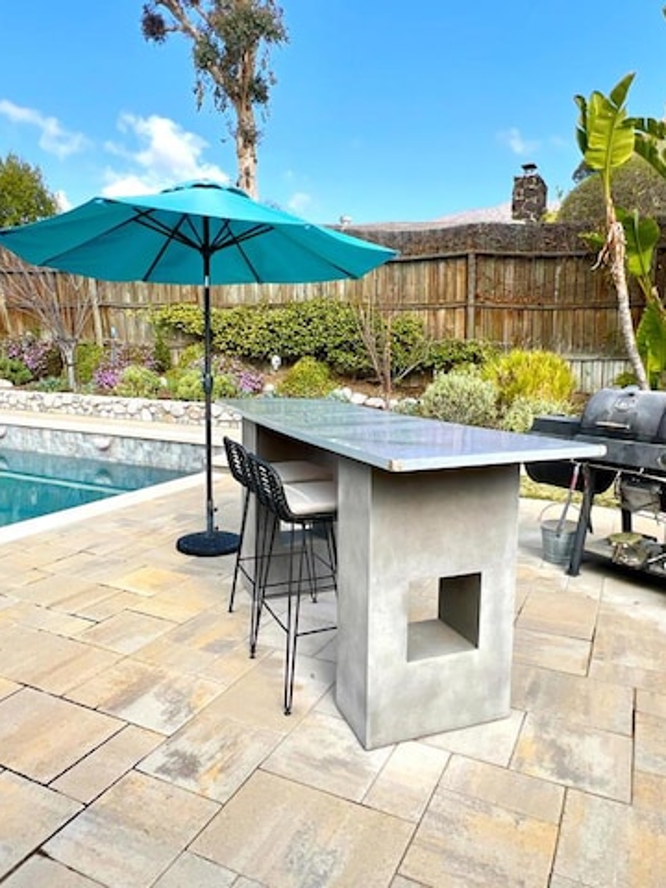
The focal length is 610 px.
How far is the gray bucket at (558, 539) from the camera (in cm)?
382.2
